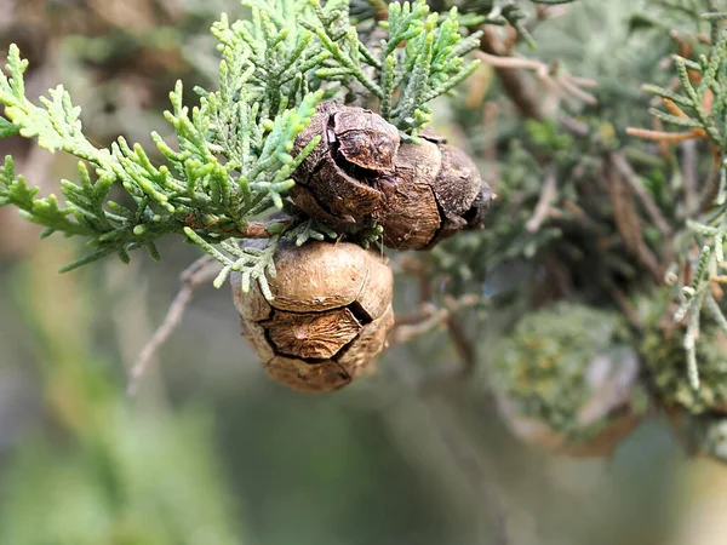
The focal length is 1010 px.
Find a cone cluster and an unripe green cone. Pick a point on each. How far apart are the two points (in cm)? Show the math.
Cone cluster: at (348, 274), depth ≈ 14.3 cm
Unripe green cone: at (570, 379), depth ≈ 20.2 cm
Difference across the image ≈ 4.8 cm
Depth difference = 20.2 − 14.3 = 5.9 cm
Total distance = √(difference across the image² + depth difference²) = √(4.8² + 5.9²) = 7.6 cm
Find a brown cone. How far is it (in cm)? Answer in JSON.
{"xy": [388, 179], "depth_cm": 14.2}
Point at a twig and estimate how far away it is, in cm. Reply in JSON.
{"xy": [172, 315], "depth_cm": 17.5}
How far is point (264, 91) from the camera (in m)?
0.146
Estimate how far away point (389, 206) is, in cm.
14.4
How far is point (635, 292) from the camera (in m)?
0.210
